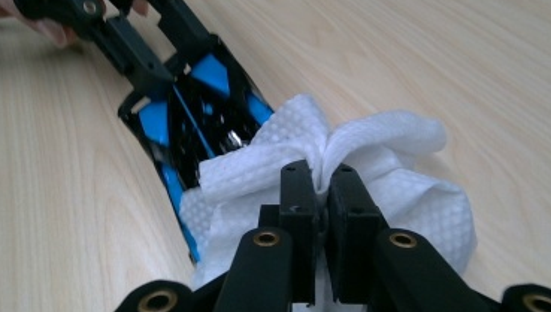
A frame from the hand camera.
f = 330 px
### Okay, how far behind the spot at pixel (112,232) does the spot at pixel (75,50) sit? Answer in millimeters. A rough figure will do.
About 100 millimeters.

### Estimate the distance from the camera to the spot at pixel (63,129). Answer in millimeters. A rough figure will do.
About 209 millimeters.

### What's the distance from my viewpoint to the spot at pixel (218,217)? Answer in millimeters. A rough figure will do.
About 101 millimeters.

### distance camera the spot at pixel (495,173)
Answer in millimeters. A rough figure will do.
About 167 millimeters.

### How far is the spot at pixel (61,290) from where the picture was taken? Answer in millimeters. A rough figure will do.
About 147 millimeters.

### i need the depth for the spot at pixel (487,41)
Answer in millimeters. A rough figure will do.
About 237 millimeters.

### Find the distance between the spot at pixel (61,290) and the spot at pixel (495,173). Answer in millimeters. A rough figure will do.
About 219 millimeters.

